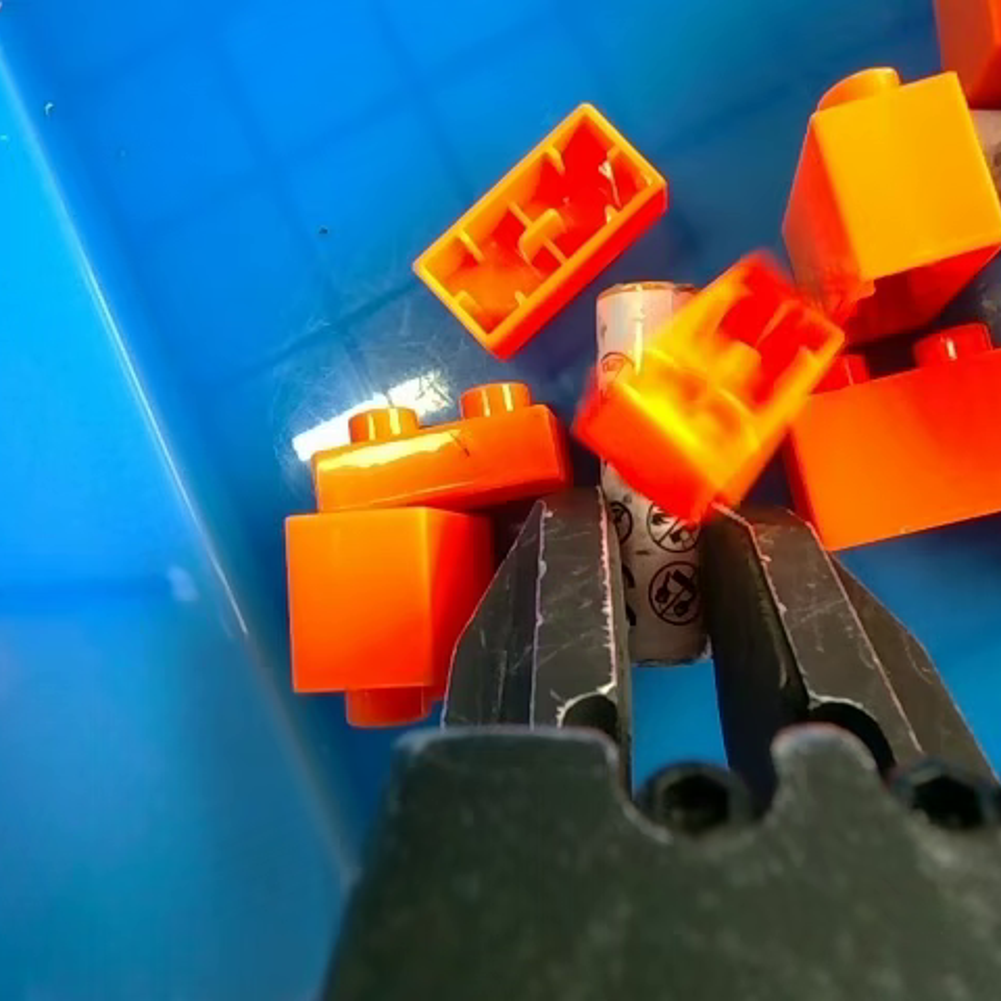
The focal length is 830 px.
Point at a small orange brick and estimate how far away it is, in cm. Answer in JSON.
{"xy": [712, 386], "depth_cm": 8.1}
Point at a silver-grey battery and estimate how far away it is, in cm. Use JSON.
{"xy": [660, 562], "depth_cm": 10.7}
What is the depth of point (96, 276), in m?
0.117
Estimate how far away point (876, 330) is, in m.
0.101
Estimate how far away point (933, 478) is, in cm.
9.1
